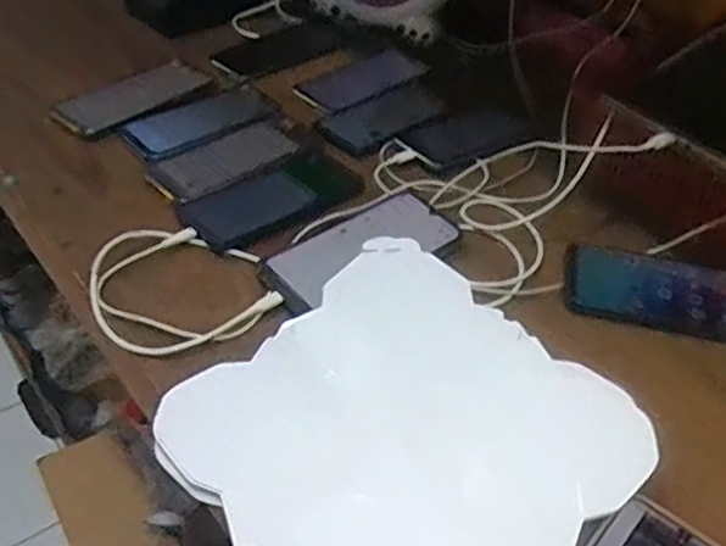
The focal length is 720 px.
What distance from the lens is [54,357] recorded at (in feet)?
4.39

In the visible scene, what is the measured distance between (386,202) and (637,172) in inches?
9.50

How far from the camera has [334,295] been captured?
0.56m

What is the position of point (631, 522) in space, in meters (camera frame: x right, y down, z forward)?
(0.165, 0.153, 0.440)

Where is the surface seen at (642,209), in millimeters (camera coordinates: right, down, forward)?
(264, -60, 679)

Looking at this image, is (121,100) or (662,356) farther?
(121,100)

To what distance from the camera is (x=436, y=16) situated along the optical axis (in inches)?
35.14

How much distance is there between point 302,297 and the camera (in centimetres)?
55.9

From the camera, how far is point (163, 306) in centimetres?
58.8

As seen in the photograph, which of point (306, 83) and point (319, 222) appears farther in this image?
point (306, 83)

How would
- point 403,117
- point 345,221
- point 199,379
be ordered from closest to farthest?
point 199,379, point 345,221, point 403,117

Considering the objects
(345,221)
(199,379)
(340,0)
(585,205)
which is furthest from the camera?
(340,0)

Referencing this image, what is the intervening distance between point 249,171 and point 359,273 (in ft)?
0.66

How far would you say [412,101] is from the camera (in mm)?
833

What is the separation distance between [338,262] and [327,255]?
14 millimetres

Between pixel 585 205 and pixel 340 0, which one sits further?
pixel 340 0

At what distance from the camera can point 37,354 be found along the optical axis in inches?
52.07

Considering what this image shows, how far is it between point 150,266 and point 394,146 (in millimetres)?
278

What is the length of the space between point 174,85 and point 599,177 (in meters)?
0.50

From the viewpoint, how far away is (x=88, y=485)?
0.97 metres

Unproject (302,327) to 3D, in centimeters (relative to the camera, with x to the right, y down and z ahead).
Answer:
(-4.5, 4.1, 53.9)

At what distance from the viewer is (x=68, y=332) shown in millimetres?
1325
